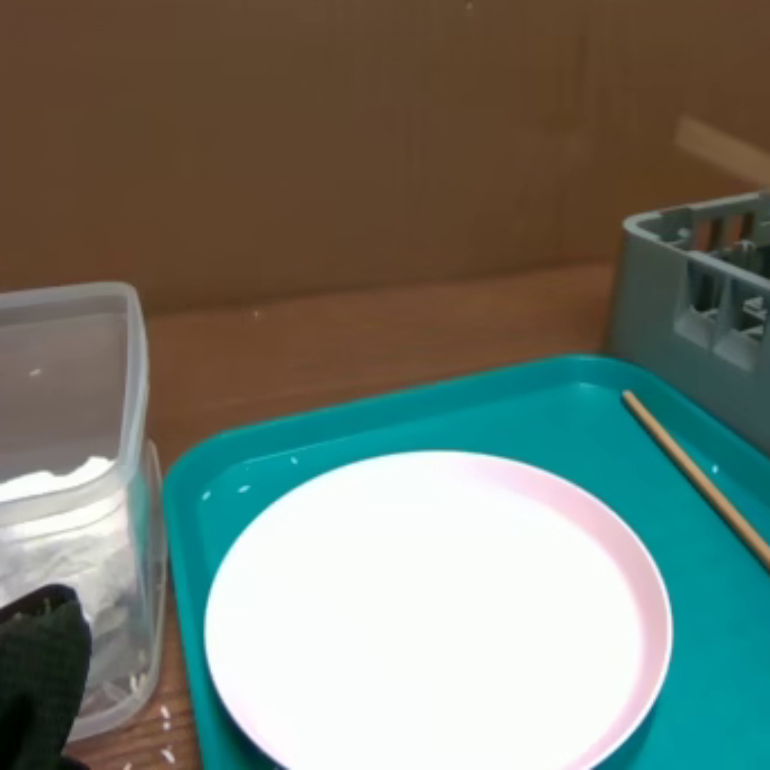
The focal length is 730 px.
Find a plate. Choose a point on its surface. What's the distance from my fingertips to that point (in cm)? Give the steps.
Where the fingertips would meet: pixel (432, 626), depth ≈ 9.5 cm
Plate: pixel (439, 627), depth ≈ 30.2 cm
Ahead = object depth - fingertip depth = 30.2 - 9.5 = 20.7 cm
Right of the fingertips ≈ 0.1 cm
Down from the fingertips ≈ 7.4 cm
Total distance = √(ahead² + right² + down²) = √(20.7² + 0.1² + 7.4²) = 22.0 cm
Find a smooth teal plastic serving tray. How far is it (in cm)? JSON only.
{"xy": [538, 412], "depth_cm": 45.2}
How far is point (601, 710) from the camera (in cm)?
26.4
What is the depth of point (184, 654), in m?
0.285
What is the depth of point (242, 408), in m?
0.461
